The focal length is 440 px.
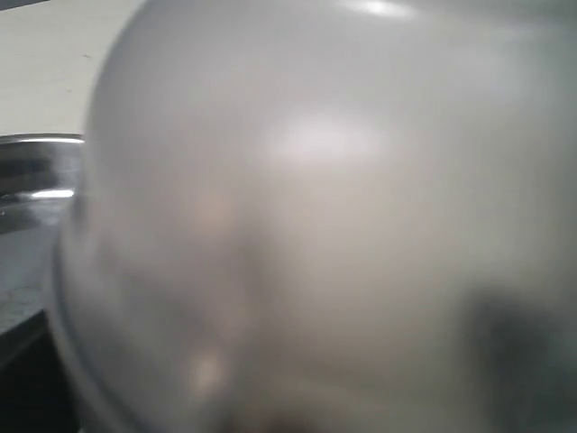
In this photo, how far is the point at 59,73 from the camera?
17.22 inches

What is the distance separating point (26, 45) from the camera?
1.570 ft

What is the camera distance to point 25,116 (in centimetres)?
36.9

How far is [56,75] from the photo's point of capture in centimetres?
43.5

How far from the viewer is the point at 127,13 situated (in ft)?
1.946
